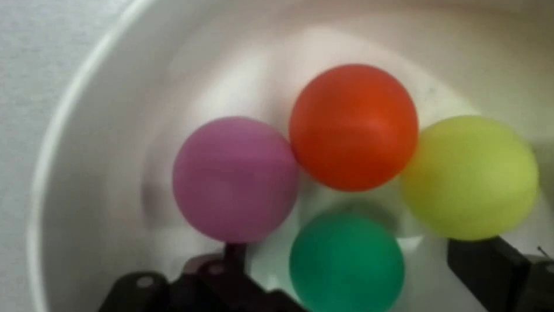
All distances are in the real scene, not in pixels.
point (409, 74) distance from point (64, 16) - 12.5 cm.
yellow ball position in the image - (470, 178)
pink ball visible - Yes.
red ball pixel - (353, 127)
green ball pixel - (347, 268)
